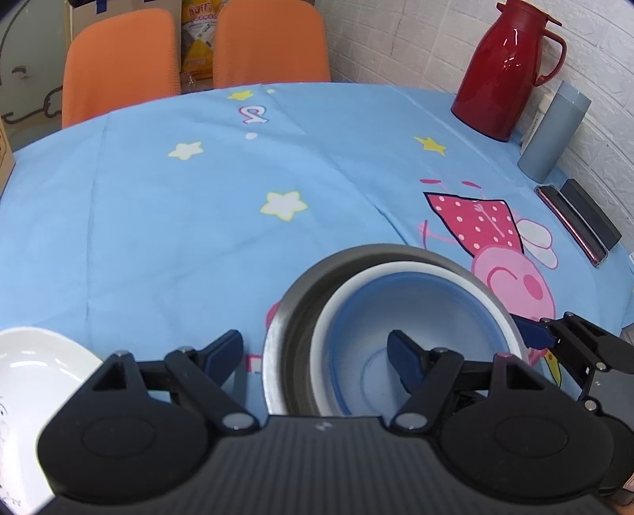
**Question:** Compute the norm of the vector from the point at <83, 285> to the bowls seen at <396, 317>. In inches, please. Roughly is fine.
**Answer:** About 8 inches.

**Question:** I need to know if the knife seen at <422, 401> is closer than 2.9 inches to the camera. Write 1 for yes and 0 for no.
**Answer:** I can't tell, because I don't see any knife.

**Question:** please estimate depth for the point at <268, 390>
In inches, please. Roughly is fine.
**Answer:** About 4 inches.

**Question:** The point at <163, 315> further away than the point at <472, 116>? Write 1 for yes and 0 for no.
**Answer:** 0

